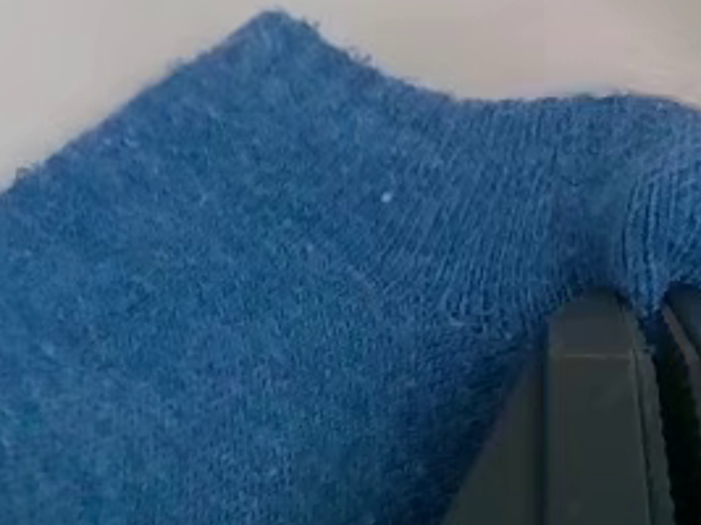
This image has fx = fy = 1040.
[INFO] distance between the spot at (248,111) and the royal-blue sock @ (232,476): 0.046 meters
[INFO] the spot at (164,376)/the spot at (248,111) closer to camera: The spot at (164,376)
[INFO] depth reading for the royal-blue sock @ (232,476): 0.093 meters
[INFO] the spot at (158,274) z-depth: 0.108 meters
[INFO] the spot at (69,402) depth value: 0.097 meters
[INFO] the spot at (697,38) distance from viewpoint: 0.134 meters
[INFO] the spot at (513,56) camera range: 0.130 meters
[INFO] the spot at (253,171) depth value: 0.116 meters
